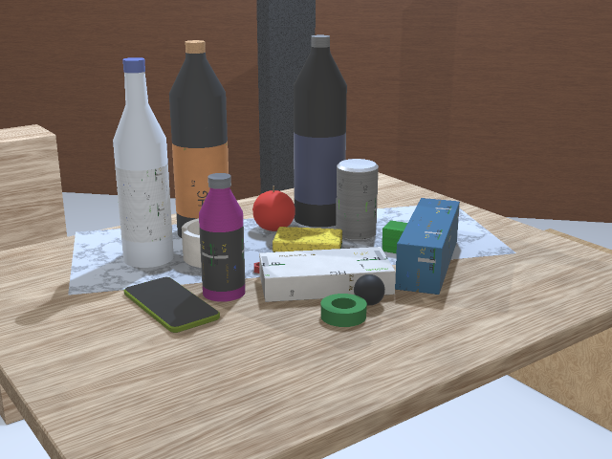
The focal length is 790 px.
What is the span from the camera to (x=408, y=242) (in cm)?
108.8

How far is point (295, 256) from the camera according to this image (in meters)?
1.128

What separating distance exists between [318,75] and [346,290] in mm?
378

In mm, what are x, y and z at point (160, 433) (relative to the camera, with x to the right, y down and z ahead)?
(-145, 203, 791)

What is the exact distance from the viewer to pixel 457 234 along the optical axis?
1.310 metres

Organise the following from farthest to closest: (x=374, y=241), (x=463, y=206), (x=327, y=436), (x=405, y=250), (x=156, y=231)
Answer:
(x=463, y=206)
(x=374, y=241)
(x=156, y=231)
(x=405, y=250)
(x=327, y=436)

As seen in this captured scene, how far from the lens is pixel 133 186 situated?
1138 mm

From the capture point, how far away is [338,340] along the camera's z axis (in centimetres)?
97.1

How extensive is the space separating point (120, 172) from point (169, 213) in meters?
0.097

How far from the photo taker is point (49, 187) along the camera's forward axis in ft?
7.437

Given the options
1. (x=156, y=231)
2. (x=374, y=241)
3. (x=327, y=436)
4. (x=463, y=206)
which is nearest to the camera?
(x=327, y=436)

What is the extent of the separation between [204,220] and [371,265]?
0.786 feet

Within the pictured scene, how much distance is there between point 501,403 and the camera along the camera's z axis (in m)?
2.516

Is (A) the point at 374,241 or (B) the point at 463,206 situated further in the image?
(B) the point at 463,206

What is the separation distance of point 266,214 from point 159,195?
203 millimetres

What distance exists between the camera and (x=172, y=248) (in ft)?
3.968

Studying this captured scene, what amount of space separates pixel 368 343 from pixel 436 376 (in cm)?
10.3

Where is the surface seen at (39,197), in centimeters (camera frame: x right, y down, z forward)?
(-75.7, -9.1, 225.8)

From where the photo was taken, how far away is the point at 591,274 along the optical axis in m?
1.157

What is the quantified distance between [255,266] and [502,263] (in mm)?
371

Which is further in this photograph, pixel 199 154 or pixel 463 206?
pixel 463 206

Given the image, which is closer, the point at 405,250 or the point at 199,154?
the point at 405,250

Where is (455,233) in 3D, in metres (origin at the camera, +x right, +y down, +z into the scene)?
(0.234, 0.007, 1.241)
